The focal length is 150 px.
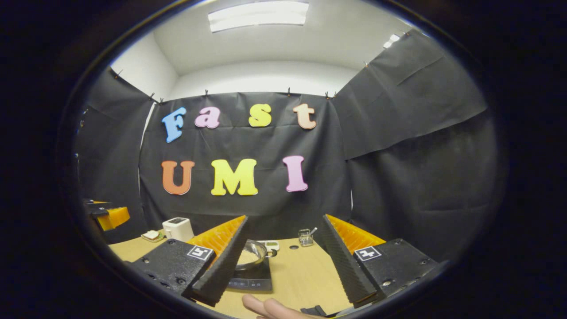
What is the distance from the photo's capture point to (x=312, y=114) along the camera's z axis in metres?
1.244

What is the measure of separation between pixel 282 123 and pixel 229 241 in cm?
119.0

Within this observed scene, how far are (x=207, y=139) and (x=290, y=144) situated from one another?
0.704m

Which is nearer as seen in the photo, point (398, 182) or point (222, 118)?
point (398, 182)

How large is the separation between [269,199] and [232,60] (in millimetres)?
2855

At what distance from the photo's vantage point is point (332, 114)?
1239 mm

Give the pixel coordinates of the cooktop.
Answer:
(252, 279)

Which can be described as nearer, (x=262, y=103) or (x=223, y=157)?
(x=223, y=157)

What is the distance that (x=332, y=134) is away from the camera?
1.171 meters

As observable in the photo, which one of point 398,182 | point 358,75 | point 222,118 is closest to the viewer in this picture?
point 398,182

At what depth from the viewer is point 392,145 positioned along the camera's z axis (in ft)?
2.109

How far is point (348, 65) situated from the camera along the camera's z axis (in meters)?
2.106

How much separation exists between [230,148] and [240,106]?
1.611 ft

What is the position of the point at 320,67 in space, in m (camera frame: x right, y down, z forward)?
(0.691, -2.061, 2.062)

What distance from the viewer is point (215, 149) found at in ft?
3.440

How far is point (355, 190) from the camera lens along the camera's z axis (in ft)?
3.232

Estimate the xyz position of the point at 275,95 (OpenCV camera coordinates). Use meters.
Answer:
(-0.089, -0.760, 1.280)
